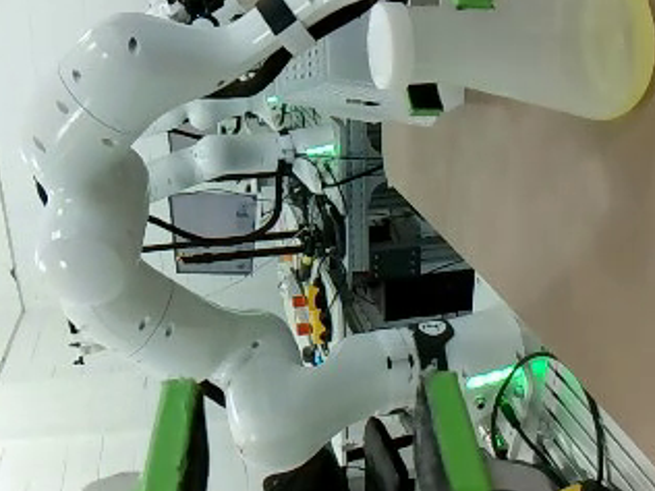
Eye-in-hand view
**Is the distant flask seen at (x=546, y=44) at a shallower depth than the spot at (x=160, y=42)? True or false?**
true

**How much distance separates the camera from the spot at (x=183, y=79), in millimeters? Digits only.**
650

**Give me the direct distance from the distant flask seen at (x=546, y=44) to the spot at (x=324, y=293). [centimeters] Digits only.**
172.2

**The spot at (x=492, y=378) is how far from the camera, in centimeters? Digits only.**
94.0

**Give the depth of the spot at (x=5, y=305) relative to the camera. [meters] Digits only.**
4.254

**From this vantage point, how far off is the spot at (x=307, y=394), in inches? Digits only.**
35.4

